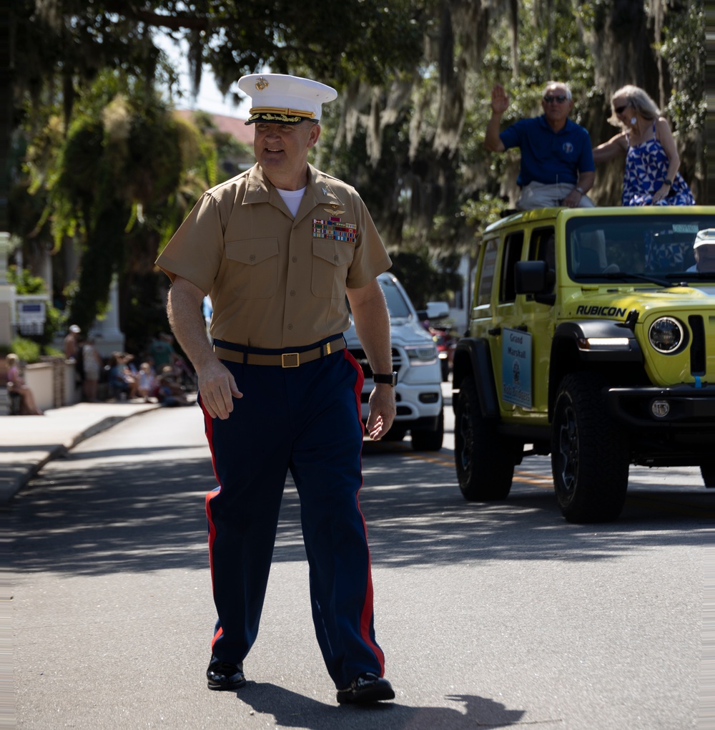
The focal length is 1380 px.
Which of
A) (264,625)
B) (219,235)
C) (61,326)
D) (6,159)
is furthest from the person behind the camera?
(61,326)

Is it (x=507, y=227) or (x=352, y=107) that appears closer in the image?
(x=507, y=227)

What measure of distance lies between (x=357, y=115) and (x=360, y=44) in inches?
459

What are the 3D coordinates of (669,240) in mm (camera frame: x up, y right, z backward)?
(824, 2062, -9148)

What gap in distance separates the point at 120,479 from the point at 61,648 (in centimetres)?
876

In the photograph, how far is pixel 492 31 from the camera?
78.4 ft

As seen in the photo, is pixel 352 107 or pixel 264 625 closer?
pixel 264 625

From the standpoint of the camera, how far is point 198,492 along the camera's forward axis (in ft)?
41.1

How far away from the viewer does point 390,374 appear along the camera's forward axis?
5070 mm

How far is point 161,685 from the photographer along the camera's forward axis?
16.4ft

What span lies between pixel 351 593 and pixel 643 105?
238 inches

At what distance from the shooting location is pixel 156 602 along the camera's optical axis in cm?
677

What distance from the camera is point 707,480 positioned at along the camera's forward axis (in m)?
8.91

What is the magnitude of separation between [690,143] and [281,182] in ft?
53.2

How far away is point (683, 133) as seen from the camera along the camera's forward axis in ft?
64.8

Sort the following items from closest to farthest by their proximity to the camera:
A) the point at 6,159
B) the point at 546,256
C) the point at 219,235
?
the point at 6,159 < the point at 219,235 < the point at 546,256

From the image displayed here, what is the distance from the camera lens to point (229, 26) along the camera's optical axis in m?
15.5

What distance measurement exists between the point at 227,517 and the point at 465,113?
2105 centimetres

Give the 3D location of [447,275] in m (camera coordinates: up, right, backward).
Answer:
(4.31, 4.38, -67.00)

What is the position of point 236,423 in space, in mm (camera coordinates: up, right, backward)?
(-199, -413, -4719)

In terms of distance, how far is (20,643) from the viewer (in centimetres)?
597

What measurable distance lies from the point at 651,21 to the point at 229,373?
17676 millimetres

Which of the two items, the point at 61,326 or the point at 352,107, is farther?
the point at 61,326
